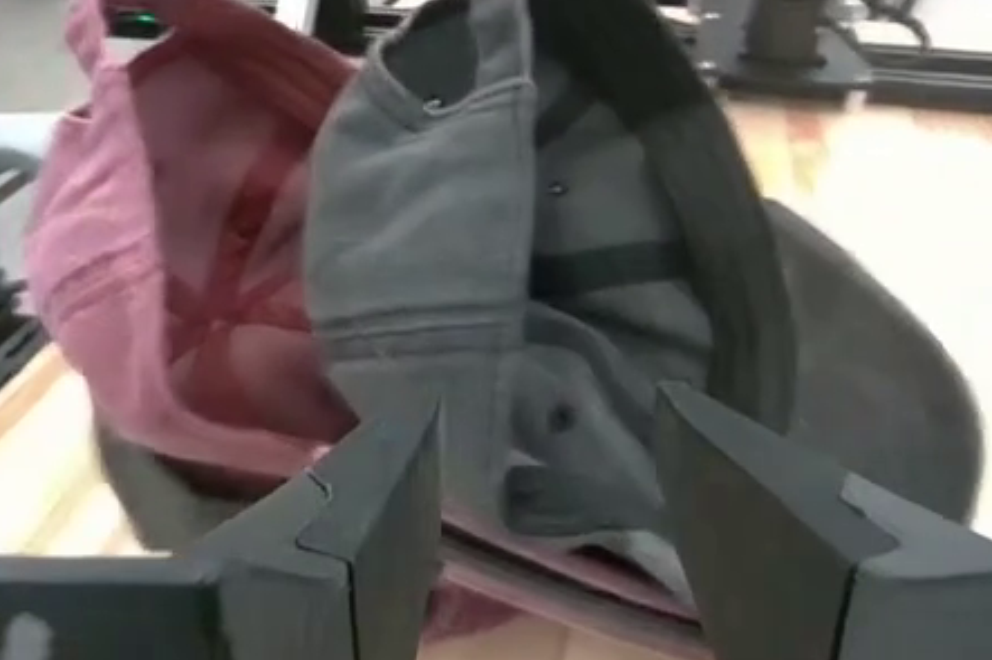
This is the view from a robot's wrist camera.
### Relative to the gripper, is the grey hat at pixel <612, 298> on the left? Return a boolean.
false

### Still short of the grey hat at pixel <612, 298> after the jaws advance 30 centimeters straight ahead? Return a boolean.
false

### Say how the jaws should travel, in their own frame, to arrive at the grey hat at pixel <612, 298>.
4.0 centimeters to the right / 4.7 centimeters down / 15.9 centimeters forward

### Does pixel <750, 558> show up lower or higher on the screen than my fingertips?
lower

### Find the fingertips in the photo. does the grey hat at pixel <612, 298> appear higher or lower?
higher

